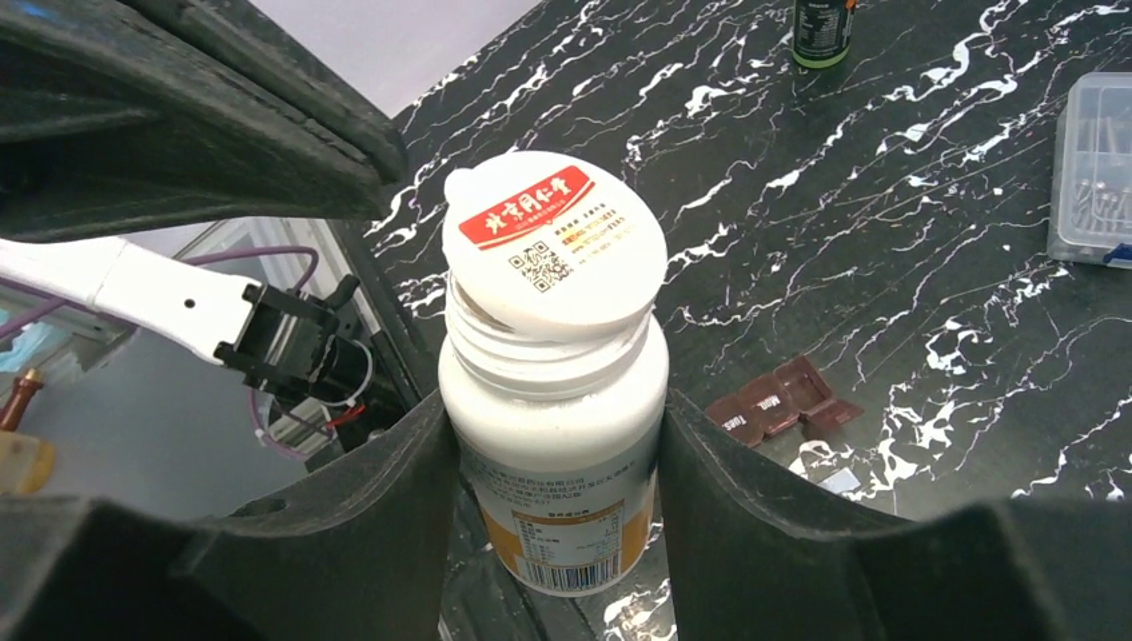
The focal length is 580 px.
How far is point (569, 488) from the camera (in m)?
0.12
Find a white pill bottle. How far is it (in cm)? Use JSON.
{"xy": [555, 350], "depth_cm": 9.9}
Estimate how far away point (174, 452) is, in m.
0.60
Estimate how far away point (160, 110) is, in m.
0.09
